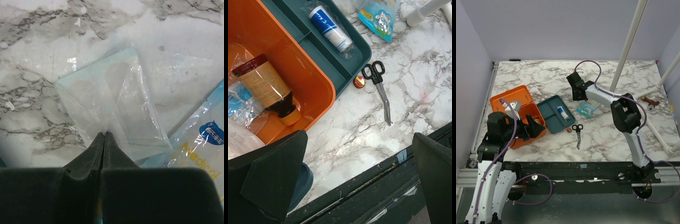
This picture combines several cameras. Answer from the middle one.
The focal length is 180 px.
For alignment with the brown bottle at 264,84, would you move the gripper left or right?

left

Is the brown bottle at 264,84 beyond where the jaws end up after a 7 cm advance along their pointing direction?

yes

